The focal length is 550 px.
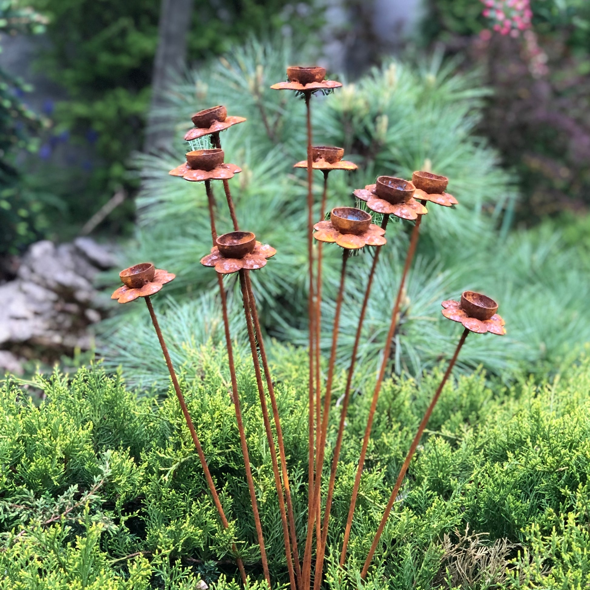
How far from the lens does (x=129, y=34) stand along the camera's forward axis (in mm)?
3443

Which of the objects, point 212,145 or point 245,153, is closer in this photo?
point 212,145

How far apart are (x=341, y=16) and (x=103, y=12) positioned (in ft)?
9.16

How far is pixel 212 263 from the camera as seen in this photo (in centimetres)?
80

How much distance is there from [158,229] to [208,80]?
0.74 meters

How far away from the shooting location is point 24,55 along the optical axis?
12.2 feet

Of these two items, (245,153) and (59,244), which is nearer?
(245,153)

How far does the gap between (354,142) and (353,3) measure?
350cm

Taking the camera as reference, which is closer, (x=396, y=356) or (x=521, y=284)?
(x=396, y=356)

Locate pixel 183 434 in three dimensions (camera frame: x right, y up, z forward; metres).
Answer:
(-0.22, -0.27, 1.07)

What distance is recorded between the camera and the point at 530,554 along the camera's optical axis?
0.98 meters

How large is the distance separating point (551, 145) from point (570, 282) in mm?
1966

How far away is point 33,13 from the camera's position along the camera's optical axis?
7.80 feet

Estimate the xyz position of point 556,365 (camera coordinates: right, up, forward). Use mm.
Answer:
(872, -236, 1830)

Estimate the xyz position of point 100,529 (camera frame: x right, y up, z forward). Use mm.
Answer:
(-317, -381, 892)

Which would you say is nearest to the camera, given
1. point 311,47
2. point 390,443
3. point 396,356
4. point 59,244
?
point 390,443

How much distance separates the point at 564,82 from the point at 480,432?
3.55m

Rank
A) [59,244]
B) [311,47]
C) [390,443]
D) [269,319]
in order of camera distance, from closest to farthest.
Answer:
[390,443] → [269,319] → [59,244] → [311,47]

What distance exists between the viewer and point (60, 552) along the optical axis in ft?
2.96

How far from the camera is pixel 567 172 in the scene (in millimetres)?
4074

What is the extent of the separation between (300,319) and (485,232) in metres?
1.05

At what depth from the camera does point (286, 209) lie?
2203mm

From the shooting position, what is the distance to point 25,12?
7.63 feet
